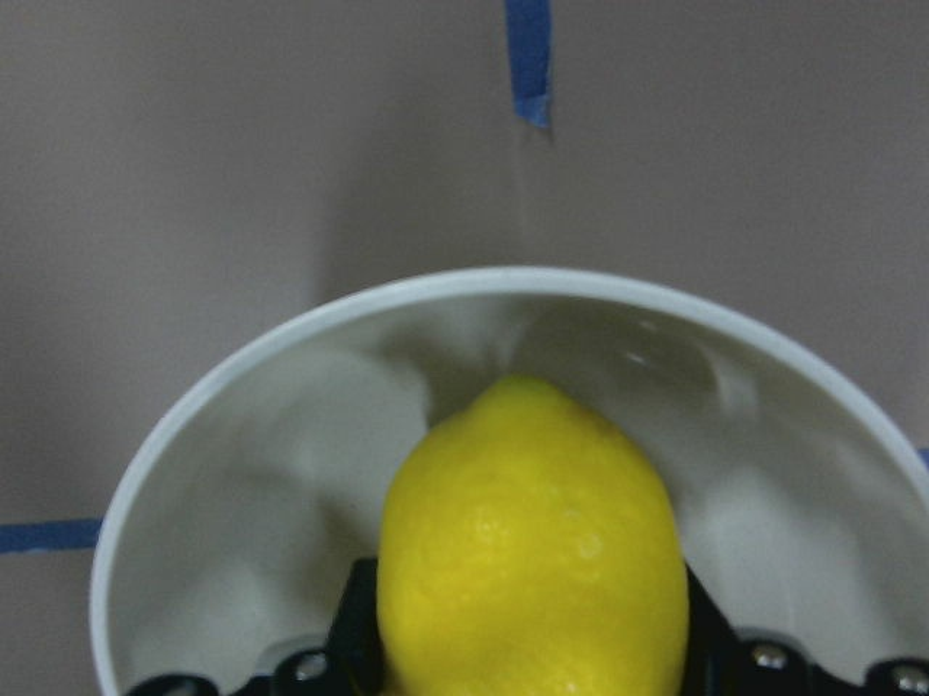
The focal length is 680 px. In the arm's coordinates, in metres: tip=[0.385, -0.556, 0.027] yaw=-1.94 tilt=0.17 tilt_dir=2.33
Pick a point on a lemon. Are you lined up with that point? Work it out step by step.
Lemon: pixel (533, 573)
Going straight down, the gripper lands at: (517, 524)
Error right in the image ≈ 0.003 m
Error up in the image ≈ 0.031 m (measured parallel to the ground, though from here the point appears below the landing spot)
Image right, in the arm's axes = (cos(yaw), sin(yaw)) = (cos(-1.94), sin(-1.94)) = (-0.361, -0.933)
Image up, in the arm's axes = (-sin(yaw), cos(yaw)) = (0.933, -0.361)
Move = error right × image right + error up × image up = 0.003 × (-0.361, -0.933) + 0.031 × (0.933, -0.361) = (0.028, -0.014) m
Goal = tip + move = (0.385, -0.556) + (0.028, -0.014) = (0.413, -0.570) m
Distance to move = √(0.028² + (-0.014)²) = 0.031 m
Lined up (within 0.02 m)? 0.031 ≥ 0.02, so no
